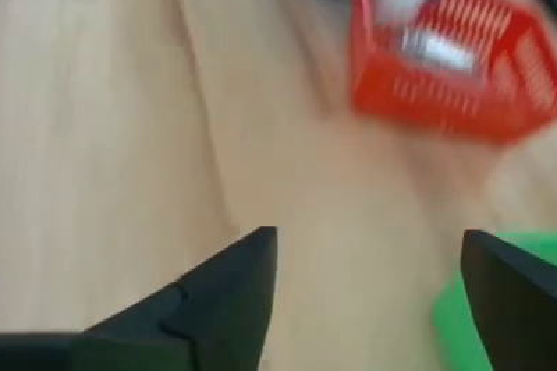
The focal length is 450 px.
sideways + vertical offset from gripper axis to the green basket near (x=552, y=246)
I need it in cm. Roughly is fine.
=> right: 9, down: 5
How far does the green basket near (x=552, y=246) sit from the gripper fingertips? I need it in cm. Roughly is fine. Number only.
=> 14
